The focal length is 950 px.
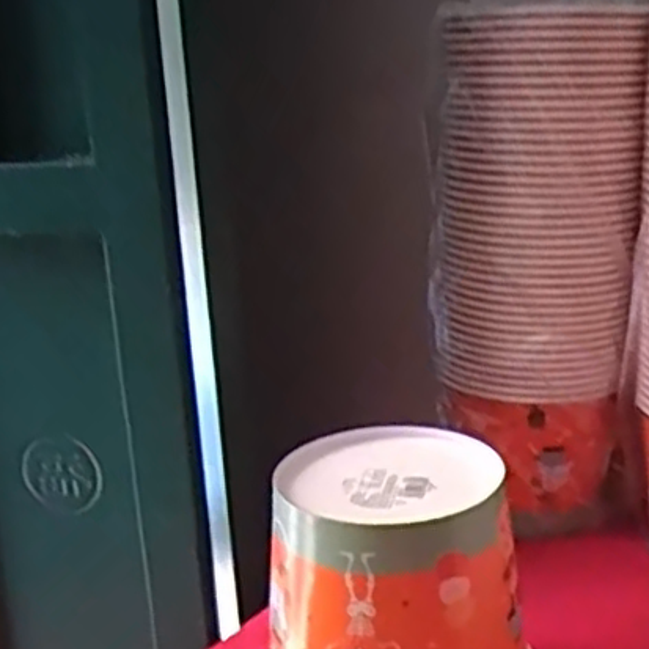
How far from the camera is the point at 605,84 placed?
710 millimetres

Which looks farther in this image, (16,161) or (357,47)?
(357,47)

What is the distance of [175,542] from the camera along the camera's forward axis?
75.3 centimetres

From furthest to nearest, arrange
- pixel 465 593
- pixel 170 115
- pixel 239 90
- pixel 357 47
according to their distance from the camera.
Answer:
pixel 357 47 → pixel 239 90 → pixel 170 115 → pixel 465 593

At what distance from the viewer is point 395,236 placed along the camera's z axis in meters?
0.92

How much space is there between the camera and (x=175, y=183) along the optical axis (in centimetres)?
68.0

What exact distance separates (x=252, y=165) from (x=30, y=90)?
0.17 m

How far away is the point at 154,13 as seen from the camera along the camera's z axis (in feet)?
2.14

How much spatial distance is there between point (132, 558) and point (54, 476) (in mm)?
118

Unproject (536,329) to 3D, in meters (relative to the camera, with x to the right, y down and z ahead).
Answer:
(0.169, 0.004, 0.749)

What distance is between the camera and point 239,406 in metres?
0.78

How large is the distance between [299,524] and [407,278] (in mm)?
451

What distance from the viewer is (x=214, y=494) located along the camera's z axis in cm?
75.7

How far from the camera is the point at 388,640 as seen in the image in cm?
48.9

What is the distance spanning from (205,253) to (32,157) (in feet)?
0.57

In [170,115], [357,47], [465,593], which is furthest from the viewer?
[357,47]

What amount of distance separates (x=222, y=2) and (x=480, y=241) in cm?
26.7

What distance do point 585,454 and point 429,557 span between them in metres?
0.34

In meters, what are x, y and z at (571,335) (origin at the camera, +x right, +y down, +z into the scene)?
(0.197, 0.009, 0.748)

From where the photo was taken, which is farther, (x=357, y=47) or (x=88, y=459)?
(x=357, y=47)

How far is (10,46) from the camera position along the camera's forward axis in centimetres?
68.4

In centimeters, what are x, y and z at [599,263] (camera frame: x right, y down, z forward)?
(21.6, -4.8, 73.9)

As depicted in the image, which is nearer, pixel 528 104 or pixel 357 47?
pixel 528 104
